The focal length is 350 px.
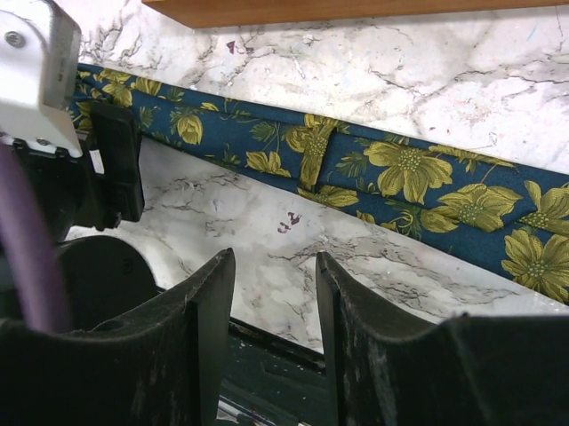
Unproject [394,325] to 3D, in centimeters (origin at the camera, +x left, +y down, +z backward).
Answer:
(-2.2, 2.3, -7.2)

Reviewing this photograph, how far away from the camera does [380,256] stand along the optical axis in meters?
0.226

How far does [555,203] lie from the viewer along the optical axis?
17.6cm

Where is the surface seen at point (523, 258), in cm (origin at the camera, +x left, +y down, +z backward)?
(-12.7, 2.3, -18.6)

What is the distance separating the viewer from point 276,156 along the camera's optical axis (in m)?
0.235

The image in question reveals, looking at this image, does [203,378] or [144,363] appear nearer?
[144,363]

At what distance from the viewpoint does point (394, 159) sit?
204mm

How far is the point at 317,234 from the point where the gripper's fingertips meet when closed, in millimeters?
99

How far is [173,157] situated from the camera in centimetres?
29.4

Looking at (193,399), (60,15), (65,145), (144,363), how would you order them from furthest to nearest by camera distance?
(65,145) > (60,15) > (193,399) > (144,363)

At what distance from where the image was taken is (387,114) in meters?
0.215

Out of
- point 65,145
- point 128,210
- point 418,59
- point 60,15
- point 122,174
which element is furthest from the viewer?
point 128,210

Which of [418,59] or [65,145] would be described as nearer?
[65,145]

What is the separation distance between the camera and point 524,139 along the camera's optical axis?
0.185 meters

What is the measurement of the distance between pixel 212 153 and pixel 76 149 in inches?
3.87

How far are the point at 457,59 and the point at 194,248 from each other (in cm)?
23.3

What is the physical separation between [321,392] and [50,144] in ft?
0.769

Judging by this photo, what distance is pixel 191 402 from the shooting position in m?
0.088

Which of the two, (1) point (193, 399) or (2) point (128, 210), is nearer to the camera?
(1) point (193, 399)

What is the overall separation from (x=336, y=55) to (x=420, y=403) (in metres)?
0.222

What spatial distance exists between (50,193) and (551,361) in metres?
0.220

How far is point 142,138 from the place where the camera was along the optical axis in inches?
12.08

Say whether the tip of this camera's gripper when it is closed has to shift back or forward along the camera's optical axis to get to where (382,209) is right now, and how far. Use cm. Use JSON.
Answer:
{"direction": "forward", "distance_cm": 6.2}

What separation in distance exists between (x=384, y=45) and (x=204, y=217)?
0.182 meters

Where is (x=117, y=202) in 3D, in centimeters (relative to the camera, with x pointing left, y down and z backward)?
(11.8, -0.9, -24.2)

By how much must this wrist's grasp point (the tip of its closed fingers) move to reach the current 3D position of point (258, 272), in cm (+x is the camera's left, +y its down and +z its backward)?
(1.7, 2.5, -12.0)

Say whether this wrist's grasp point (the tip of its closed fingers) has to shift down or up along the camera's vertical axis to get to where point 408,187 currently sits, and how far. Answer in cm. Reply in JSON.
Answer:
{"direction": "up", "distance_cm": 3.6}
